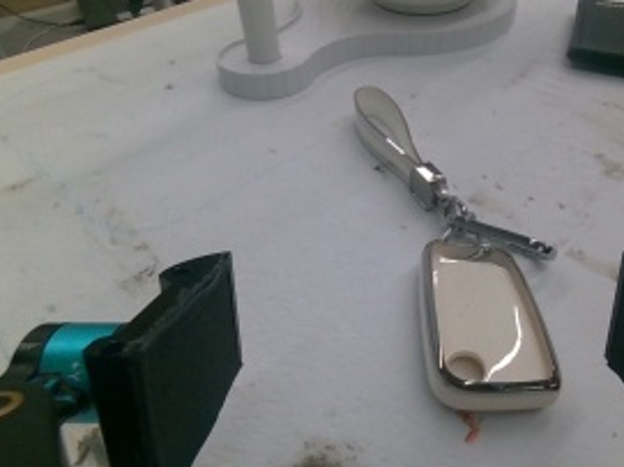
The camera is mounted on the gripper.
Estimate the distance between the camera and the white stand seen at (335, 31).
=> 32 cm.
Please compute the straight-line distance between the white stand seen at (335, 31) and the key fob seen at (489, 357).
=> 26 cm.
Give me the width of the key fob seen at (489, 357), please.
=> 4 cm.
